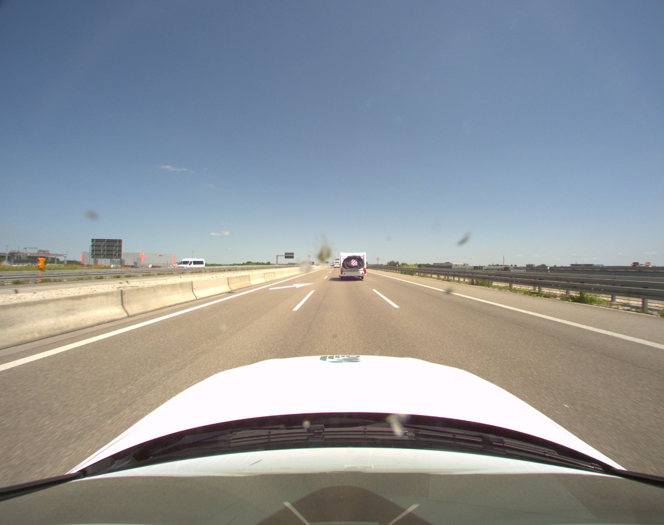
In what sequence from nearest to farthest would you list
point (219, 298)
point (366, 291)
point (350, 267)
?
point (219, 298) < point (366, 291) < point (350, 267)

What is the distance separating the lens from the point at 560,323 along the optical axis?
614 centimetres

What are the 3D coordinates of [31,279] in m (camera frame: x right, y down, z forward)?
(-24.60, 1.46, 20.06)

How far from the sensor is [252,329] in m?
5.89

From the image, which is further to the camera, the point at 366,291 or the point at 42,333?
the point at 366,291

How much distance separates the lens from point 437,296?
11401 mm

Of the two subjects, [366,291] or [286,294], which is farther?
[366,291]

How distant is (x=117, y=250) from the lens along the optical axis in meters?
42.1

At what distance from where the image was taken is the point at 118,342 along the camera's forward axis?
4.93 m

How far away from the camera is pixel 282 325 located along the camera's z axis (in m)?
6.21

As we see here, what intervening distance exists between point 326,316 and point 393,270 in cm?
3805

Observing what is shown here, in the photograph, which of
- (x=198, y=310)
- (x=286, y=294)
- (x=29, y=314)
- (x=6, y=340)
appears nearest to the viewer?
(x=6, y=340)

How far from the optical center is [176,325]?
6.21 meters

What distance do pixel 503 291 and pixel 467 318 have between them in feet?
26.3

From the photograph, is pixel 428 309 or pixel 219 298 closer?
pixel 428 309

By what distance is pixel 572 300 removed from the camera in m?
9.76

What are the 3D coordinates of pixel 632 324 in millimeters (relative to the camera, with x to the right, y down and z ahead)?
(7160, 1508, 6013)

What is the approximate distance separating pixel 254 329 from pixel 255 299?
5267 millimetres

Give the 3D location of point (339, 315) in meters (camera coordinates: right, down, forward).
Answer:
(0.07, 1.57, 7.31)

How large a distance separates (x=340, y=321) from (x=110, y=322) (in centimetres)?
617

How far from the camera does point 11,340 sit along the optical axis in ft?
15.6

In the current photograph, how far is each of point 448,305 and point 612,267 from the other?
67.0 m

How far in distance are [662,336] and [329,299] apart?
28.8ft
